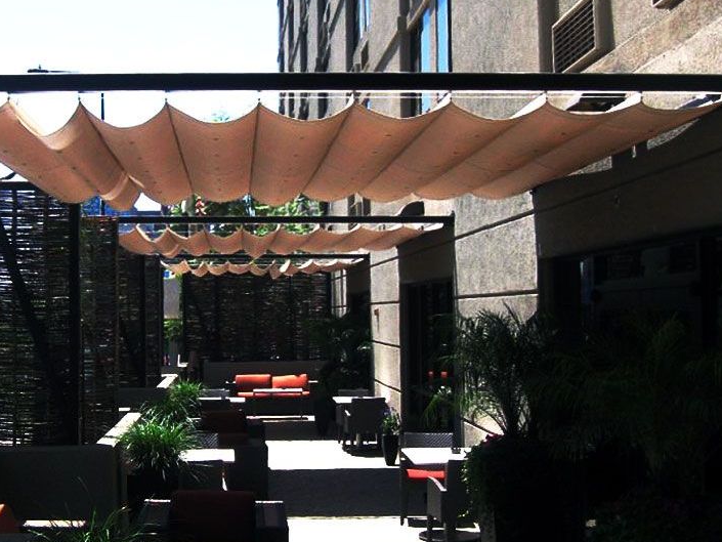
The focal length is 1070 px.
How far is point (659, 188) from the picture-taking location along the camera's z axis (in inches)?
265

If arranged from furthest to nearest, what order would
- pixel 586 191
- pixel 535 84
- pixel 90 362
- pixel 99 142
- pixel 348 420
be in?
pixel 348 420
pixel 90 362
pixel 586 191
pixel 99 142
pixel 535 84

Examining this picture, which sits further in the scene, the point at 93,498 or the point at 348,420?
the point at 348,420

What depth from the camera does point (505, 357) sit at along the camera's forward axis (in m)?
7.40

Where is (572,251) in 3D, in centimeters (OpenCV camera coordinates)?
(166, -15, 832)

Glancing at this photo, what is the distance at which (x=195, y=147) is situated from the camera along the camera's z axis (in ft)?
22.8

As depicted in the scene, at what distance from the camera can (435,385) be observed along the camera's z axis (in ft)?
44.7

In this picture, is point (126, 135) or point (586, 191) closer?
point (126, 135)

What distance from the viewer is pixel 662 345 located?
18.3 feet

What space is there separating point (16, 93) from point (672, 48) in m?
3.88

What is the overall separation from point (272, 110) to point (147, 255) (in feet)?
42.6

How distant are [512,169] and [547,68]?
53.3 inches

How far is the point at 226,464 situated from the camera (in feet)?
30.3

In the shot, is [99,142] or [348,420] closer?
[99,142]

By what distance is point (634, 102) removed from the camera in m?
5.79

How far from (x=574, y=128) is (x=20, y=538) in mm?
3969

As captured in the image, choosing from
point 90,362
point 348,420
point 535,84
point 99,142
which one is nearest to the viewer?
point 535,84

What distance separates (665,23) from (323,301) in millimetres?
20557

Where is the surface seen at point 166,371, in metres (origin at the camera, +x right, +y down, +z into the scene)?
(-4.00, 2.06, 21.96)

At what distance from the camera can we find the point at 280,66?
45.9 meters

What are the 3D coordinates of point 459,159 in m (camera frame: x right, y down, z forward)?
(0.70, -0.80, 7.60)

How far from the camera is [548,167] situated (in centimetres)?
790

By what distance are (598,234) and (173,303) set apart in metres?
26.0
